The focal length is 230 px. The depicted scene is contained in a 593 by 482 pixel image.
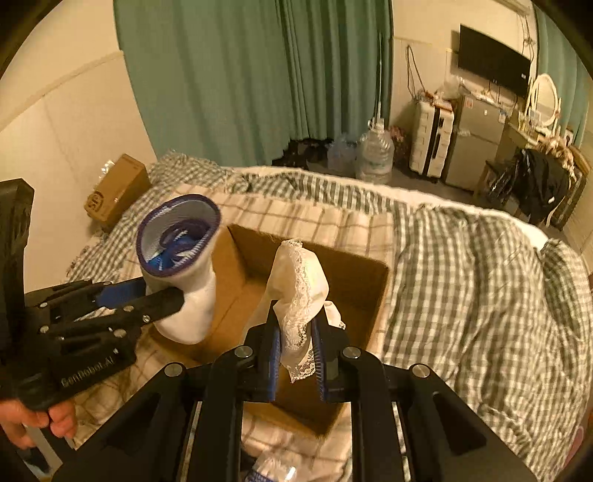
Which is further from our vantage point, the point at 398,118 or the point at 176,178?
the point at 398,118

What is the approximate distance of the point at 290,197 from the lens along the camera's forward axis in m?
0.452

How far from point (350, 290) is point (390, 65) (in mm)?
2058

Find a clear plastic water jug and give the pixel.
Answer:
[374, 156]

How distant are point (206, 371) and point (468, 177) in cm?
210.4

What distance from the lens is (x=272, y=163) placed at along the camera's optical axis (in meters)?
1.886

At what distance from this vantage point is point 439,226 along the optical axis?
1.180ft

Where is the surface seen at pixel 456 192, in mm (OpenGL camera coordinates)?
(1371, 461, -1541)

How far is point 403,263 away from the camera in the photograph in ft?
1.077

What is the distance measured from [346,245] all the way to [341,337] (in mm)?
293

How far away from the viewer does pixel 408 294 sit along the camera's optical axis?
0.294 metres

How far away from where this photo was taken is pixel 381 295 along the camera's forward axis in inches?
8.27

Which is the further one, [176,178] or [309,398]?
[176,178]

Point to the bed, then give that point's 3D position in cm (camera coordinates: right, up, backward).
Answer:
(481,296), at (27.7, -7.4, -24.7)

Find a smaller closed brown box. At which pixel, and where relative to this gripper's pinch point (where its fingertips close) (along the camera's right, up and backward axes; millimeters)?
(118, 189), offset (-477, 191, -332)

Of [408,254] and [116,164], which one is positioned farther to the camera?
[116,164]

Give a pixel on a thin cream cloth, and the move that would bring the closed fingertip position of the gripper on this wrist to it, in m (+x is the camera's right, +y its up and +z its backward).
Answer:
(298, 292), offset (0.000, 0.016, 0.029)

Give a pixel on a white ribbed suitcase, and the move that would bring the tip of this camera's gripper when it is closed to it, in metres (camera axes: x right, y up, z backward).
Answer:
[431,136], offset (1.046, 0.880, -1.239)

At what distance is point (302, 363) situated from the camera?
0.327 feet

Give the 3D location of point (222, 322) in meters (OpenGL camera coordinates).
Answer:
(-0.112, -0.115, -0.324)

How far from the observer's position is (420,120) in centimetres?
132.5

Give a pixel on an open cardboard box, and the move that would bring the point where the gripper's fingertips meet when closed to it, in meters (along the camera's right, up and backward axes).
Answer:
(355, 281), offset (0.070, -0.005, -0.132)

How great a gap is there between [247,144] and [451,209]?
148.1cm
